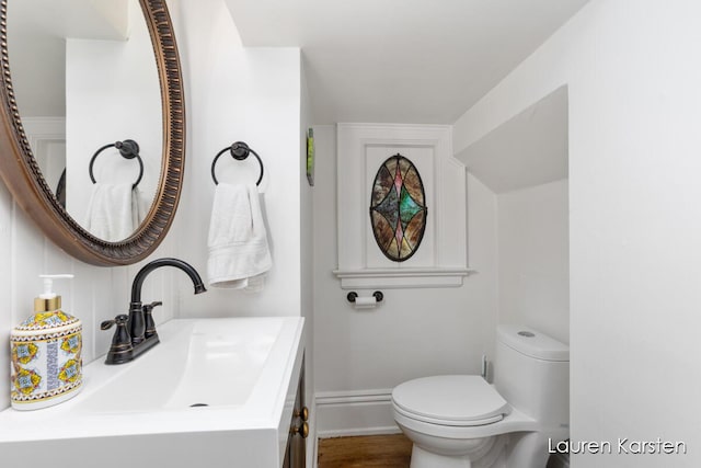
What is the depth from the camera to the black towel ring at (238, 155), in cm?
123.8
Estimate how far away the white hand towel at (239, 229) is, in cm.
115.2
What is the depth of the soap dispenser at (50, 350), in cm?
56.2
